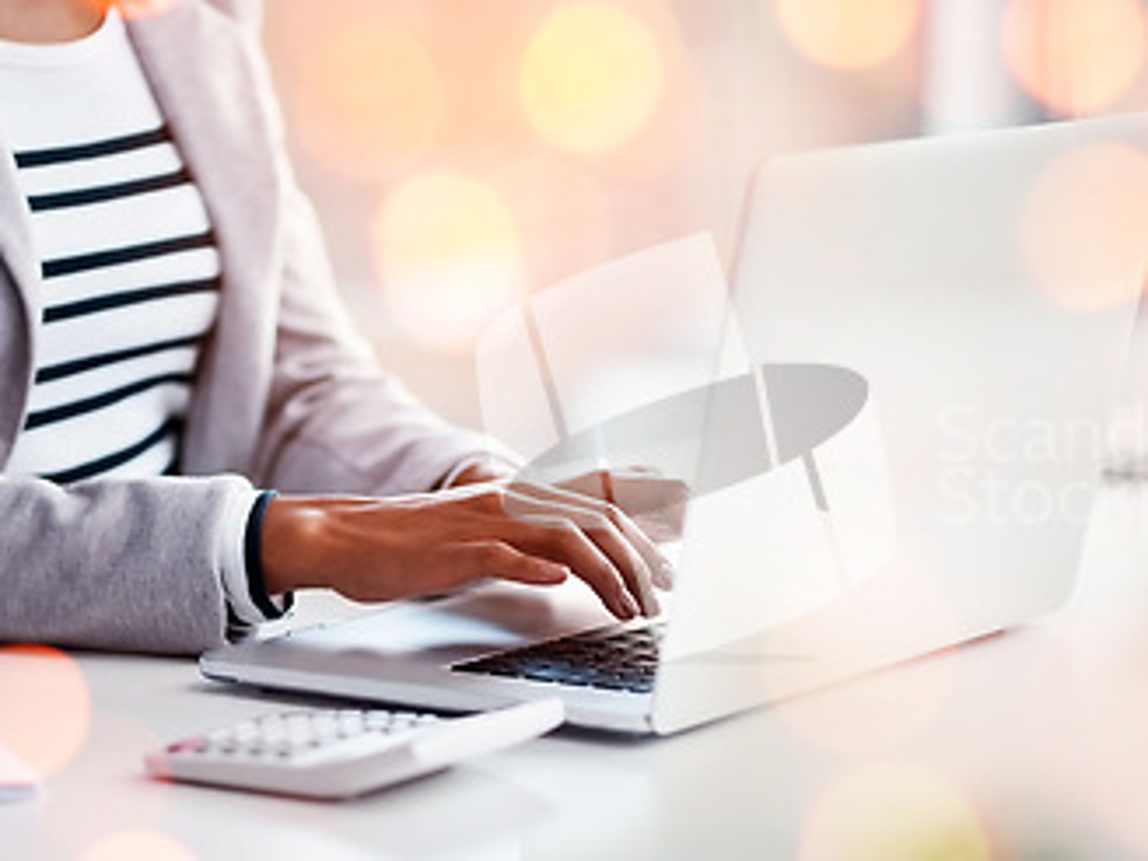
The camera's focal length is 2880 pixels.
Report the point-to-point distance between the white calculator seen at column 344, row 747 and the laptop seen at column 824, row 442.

From the white calculator seen at column 344, row 747 to the laptop seen at column 824, row 442 it is 21.7 centimeters.

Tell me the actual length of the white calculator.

A ruler laid along the white calculator would read about 14.8 centimeters.

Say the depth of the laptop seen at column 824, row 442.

The distance between the lens and the laptop seen at column 824, row 442 is 110.6 centimeters.

